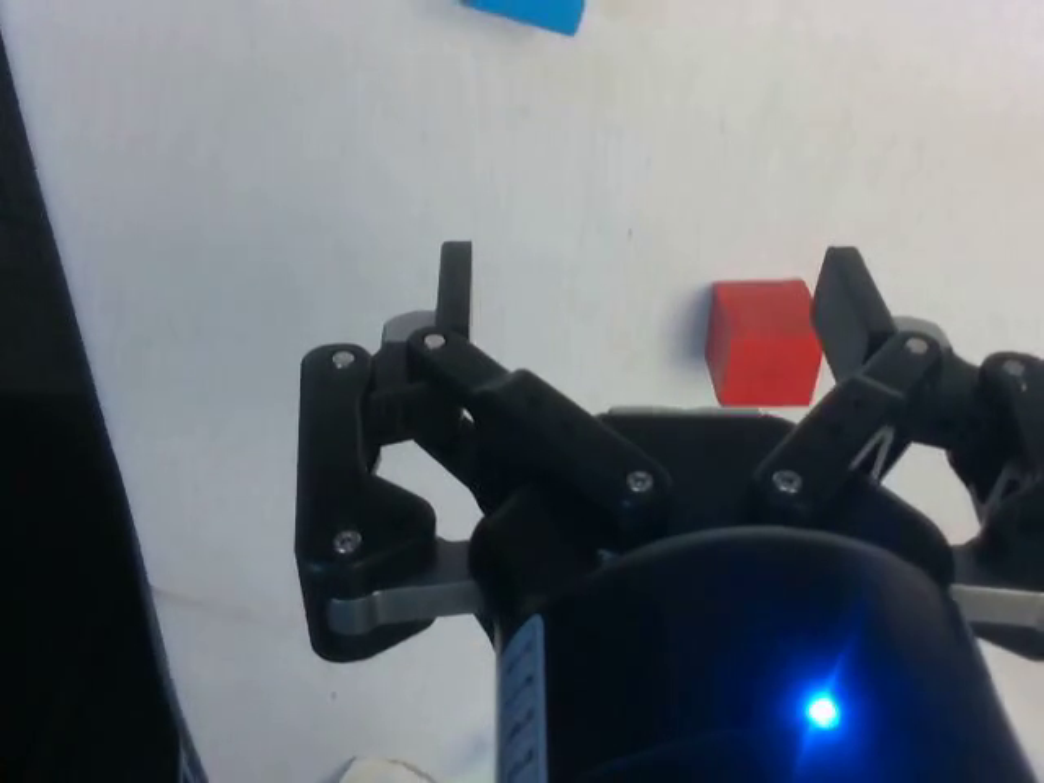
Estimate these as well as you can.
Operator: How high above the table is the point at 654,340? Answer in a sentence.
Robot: The point at 654,340 is 0.0 centimetres above the table.
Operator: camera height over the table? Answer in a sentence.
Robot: The camera is 44.8 centimetres above the table.
